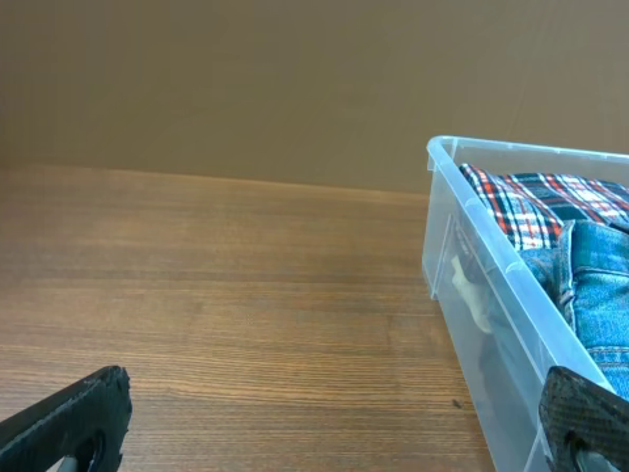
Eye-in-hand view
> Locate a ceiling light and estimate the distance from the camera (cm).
no ceiling light in this image
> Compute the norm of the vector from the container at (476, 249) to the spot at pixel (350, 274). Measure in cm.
18.4cm
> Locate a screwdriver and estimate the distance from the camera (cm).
can't see any screwdriver
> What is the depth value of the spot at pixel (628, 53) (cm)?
51.2cm
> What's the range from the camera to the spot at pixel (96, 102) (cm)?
57.2cm
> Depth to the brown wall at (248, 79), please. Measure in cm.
54.8cm
